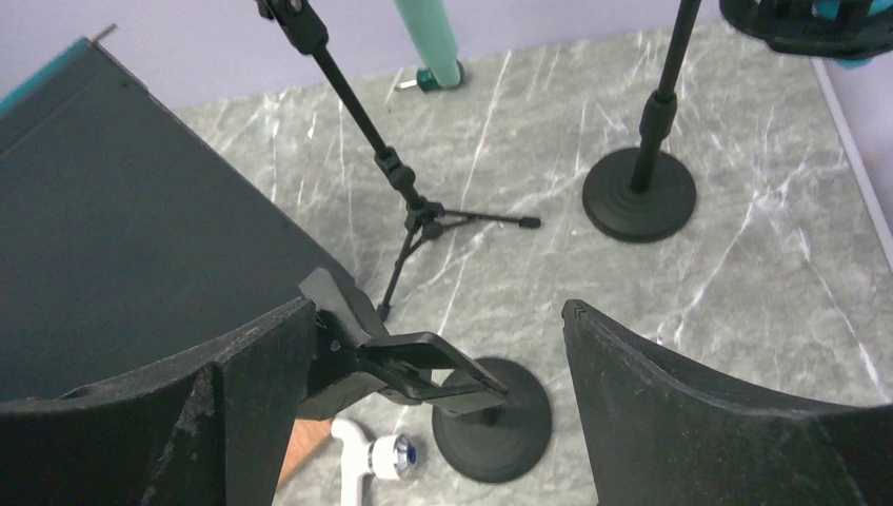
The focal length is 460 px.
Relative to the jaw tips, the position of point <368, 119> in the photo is higher.
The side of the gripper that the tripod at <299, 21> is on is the left.
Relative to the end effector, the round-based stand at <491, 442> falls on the right.
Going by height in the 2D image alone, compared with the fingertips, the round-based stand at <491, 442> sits lower.
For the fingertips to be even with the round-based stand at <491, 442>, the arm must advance 4.9cm.
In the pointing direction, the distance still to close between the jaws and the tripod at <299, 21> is 17.8cm.
